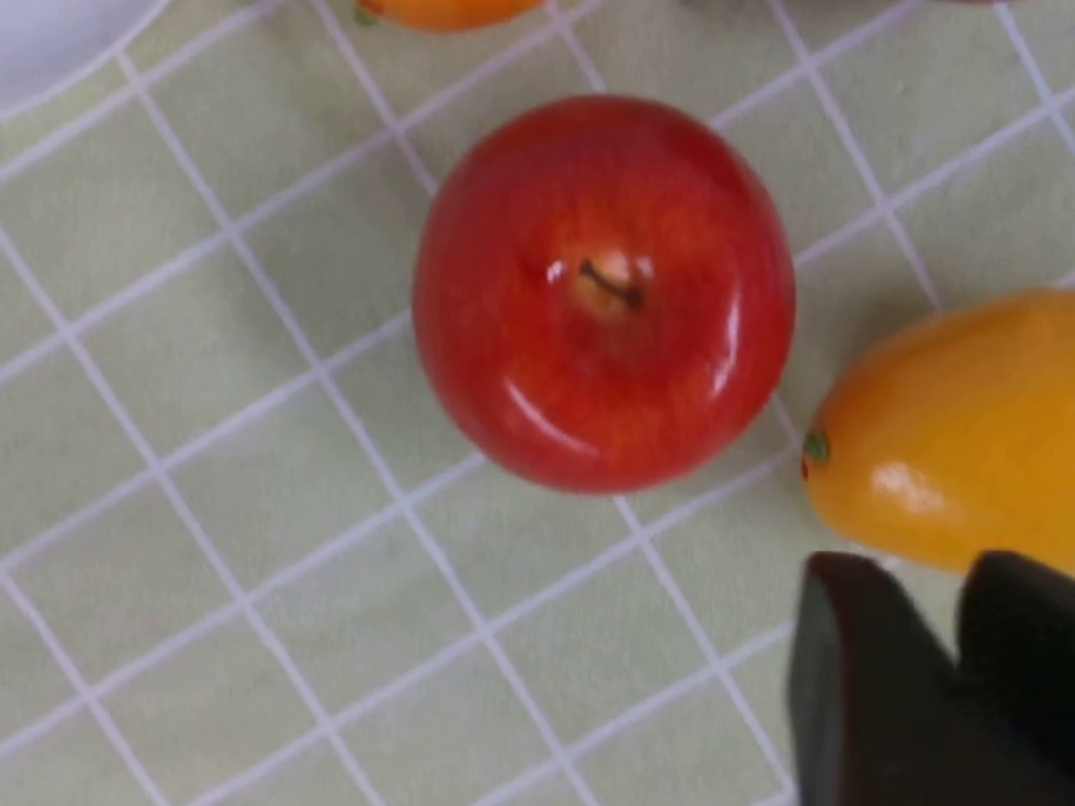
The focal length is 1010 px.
How far from the red apple located at column 607, row 277 is the white plate located at column 54, row 41? Tell me briefly. -> Somewhere around 154 millimetres.
the depth at the white plate? Answer in a sentence. -> Its depth is about 246 millimetres.
How broad is the red apple? Tell me briefly. -> Probably around 77 millimetres.
